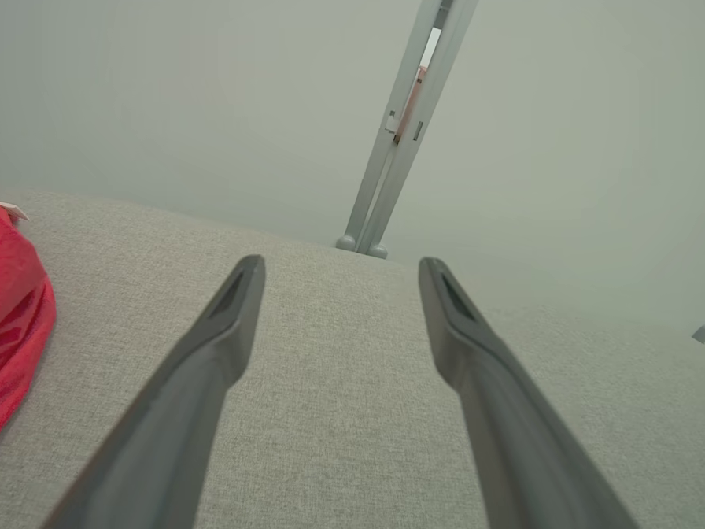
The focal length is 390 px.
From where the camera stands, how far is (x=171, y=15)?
0.566m

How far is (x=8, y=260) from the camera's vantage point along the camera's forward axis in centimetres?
19.7

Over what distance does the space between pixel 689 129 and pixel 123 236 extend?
98.1cm

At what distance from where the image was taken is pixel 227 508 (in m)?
0.206

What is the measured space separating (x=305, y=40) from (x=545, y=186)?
21.04 inches

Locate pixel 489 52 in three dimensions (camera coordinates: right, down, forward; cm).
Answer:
(22.9, -35.7, 63.8)

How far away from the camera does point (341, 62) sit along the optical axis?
2.070 ft

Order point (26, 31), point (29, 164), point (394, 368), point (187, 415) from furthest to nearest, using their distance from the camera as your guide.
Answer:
point (29, 164), point (26, 31), point (394, 368), point (187, 415)

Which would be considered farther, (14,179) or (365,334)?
(14,179)

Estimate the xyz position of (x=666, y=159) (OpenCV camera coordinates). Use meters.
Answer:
(0.622, -0.209, 0.769)

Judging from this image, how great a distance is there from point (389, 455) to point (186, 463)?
0.226 m

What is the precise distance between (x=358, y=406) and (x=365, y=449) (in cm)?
3.3

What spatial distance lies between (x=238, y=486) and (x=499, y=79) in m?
0.707

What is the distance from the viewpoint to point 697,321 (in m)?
1.026

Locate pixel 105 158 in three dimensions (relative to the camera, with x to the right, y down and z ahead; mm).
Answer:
(-461, -198, 674)

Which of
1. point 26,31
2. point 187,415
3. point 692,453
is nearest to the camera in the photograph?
point 187,415

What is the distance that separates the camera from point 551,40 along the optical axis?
0.637 meters

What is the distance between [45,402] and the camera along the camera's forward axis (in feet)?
0.704

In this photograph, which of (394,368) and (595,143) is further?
(595,143)

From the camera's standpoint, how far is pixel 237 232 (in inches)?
17.73

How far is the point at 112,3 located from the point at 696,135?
1073mm

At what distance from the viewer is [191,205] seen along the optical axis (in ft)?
2.426

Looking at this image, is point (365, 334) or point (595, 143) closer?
point (365, 334)
